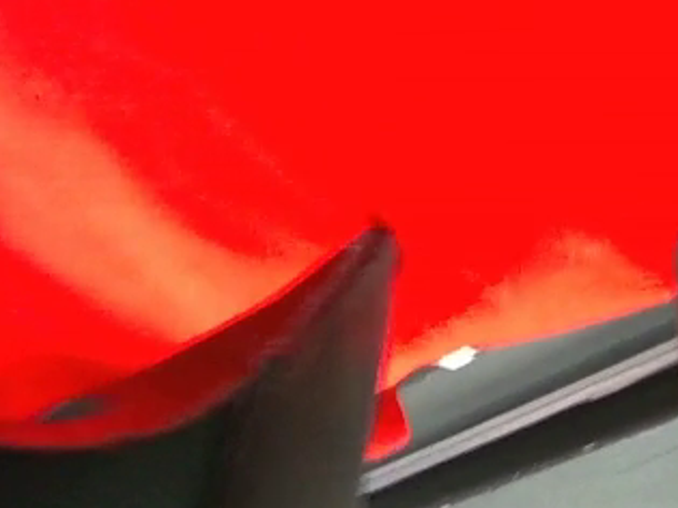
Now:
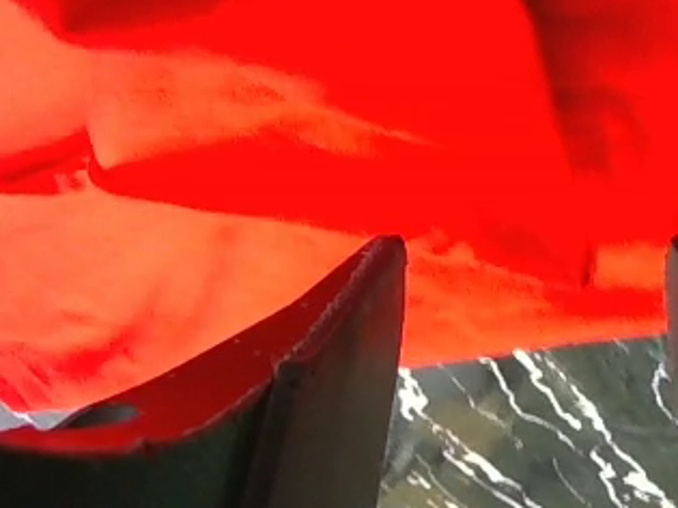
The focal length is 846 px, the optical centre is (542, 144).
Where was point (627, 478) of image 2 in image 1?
hidden
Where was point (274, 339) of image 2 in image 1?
on the gripper
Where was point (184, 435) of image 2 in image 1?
on the gripper
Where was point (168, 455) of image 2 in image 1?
on the gripper
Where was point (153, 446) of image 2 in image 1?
on the gripper
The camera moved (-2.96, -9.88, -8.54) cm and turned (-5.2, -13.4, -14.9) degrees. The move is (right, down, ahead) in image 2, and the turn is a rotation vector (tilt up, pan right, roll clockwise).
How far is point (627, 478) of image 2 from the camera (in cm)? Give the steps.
In image 1: hidden, so can't triangulate
Depth by eye ≈ 25.8 cm
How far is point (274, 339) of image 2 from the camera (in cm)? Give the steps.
In image 1: it moves with the camera, so can't triangulate
Depth by eye ≈ 9.6 cm
